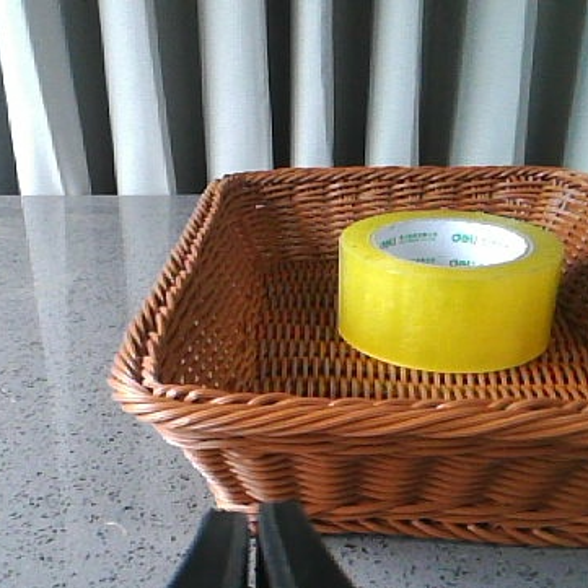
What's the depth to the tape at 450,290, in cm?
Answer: approximately 37.6 centimeters
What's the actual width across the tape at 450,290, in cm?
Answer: approximately 10.9 centimeters
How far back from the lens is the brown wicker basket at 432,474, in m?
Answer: approximately 0.267 meters
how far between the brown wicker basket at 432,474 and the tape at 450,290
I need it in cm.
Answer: approximately 13.3 centimeters
